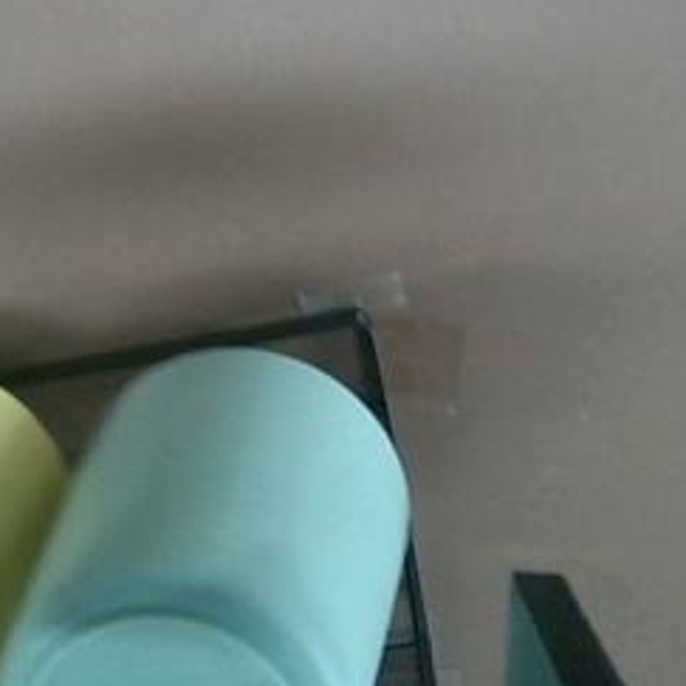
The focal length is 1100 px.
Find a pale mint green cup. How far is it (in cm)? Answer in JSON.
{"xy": [190, 659], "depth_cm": 17.4}
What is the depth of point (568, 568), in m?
0.335
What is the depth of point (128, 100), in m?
0.311
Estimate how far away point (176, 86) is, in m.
0.309
